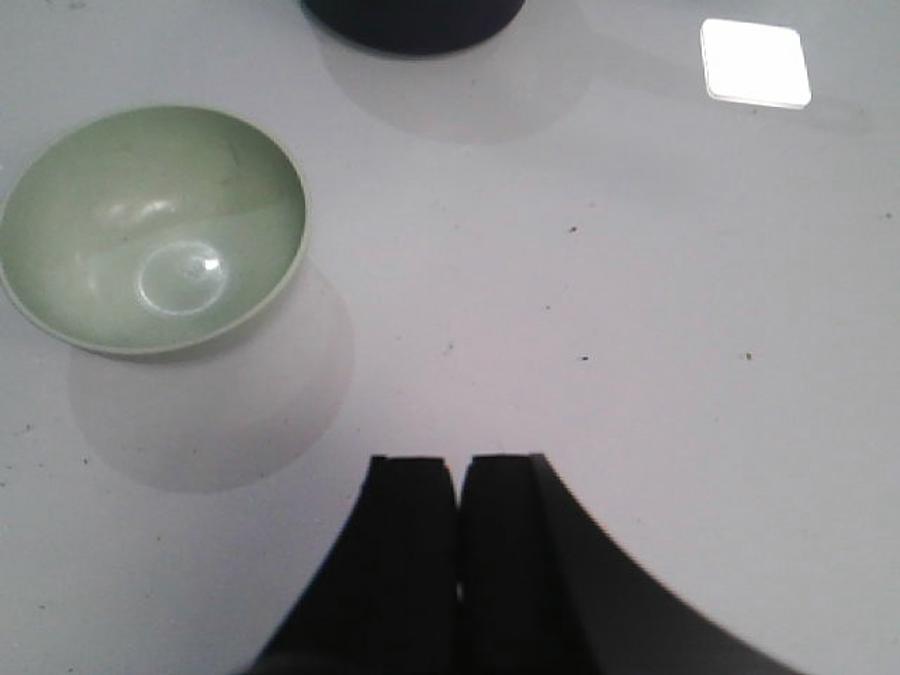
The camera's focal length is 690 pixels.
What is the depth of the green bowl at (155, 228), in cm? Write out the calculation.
Physical size ≈ 12.4 cm
Edge pixels: (153, 107), (153, 352)
Apparent size = 352 - 107 = 245 px
Distance = focal length · physical size / apparent size = 690 · 12.4 / 245 = 34.9 cm
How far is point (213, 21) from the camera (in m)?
0.45
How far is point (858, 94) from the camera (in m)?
0.47
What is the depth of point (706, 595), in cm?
31.5
